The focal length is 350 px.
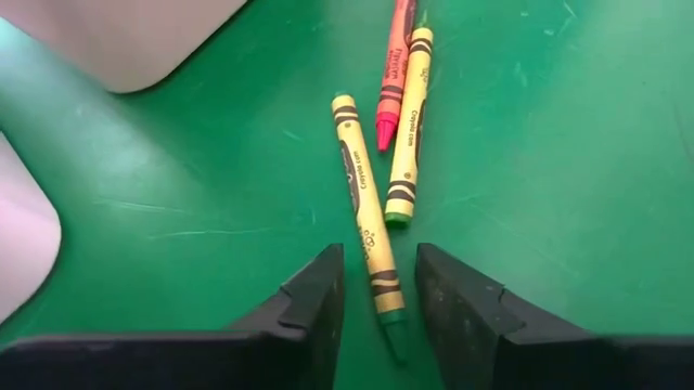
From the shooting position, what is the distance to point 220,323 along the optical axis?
109 millimetres

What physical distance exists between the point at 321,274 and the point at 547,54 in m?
0.111

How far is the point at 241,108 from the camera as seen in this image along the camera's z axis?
13.7cm

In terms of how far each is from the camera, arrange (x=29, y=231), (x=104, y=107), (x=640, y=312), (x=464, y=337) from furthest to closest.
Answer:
(x=104, y=107) → (x=29, y=231) → (x=640, y=312) → (x=464, y=337)

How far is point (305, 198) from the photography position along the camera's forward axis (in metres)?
0.119

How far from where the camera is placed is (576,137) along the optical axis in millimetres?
111

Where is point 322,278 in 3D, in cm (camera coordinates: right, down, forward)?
(-0.6, 1.8, 7.9)

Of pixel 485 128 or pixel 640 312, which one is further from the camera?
pixel 485 128

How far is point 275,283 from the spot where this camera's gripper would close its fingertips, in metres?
0.034

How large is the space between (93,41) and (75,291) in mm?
89

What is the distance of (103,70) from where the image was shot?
13.7cm

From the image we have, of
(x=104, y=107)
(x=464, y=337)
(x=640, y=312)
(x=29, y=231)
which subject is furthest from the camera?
(x=104, y=107)

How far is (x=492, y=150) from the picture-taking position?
11.4 cm

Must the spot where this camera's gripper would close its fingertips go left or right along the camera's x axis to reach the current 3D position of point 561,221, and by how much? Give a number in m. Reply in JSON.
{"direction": "right", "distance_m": 0.052}

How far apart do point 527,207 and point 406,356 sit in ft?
0.187

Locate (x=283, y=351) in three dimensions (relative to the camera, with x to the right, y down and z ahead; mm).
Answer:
(-7, 16, 35)

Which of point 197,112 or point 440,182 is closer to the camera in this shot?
point 440,182

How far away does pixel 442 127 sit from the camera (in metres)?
0.120

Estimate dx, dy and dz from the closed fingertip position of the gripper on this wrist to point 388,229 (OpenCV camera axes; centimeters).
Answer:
(0.2, -0.9, 0.1)

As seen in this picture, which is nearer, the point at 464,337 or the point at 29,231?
the point at 464,337

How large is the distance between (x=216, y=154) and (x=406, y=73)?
0.076 metres

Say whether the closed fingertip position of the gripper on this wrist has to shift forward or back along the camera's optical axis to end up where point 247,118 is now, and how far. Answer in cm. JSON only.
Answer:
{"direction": "forward", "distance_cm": 2.6}

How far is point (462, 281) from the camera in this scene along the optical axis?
0.258ft

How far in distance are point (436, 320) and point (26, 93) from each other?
20.3cm

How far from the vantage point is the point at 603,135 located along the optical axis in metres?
0.110

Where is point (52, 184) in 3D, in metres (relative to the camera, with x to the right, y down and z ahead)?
(-0.120, -0.005, 0.140)

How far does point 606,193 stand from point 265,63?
5.11 inches
